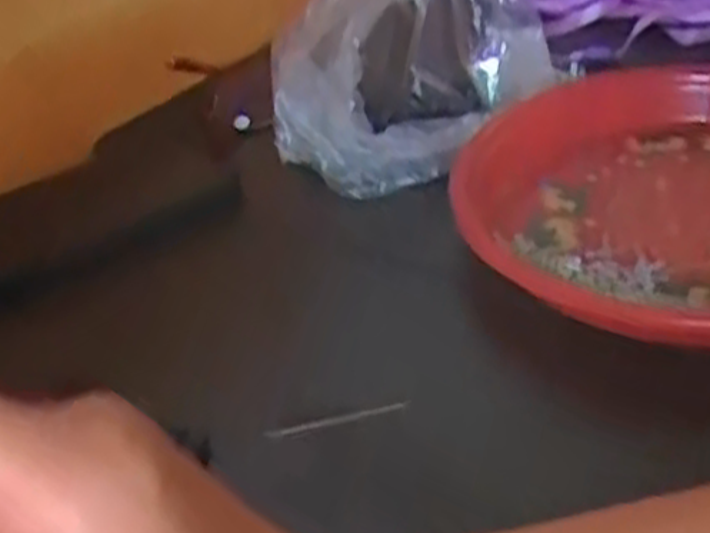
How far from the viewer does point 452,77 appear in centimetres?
62.8

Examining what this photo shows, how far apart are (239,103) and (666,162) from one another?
250mm

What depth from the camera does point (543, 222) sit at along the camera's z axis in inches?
21.42

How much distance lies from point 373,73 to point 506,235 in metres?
0.14

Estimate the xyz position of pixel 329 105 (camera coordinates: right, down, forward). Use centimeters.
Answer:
(-1.3, -8.2, 56.3)

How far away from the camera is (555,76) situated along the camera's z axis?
0.61m

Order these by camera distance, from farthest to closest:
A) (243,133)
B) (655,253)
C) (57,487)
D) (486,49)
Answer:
(243,133), (486,49), (655,253), (57,487)

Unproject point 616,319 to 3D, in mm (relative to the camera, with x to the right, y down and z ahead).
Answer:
(109, 22, 461)

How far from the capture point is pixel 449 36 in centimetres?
60.7

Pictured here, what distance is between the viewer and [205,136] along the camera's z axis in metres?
0.65

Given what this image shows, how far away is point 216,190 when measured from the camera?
0.63 m

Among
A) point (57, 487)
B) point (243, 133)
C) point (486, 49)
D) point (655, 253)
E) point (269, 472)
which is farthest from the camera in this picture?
point (243, 133)

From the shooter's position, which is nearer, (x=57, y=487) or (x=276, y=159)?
(x=57, y=487)

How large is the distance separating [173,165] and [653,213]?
0.905 feet

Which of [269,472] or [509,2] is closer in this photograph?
[269,472]

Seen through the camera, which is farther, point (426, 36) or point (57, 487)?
point (426, 36)

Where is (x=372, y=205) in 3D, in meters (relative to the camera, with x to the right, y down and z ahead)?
(0.009, -0.033, 0.596)

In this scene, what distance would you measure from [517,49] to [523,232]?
11.9cm

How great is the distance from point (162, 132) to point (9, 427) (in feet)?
1.41

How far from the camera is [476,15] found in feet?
1.91

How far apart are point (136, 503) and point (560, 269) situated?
301 mm

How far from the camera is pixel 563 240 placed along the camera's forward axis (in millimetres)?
528

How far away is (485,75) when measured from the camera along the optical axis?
0.60 m
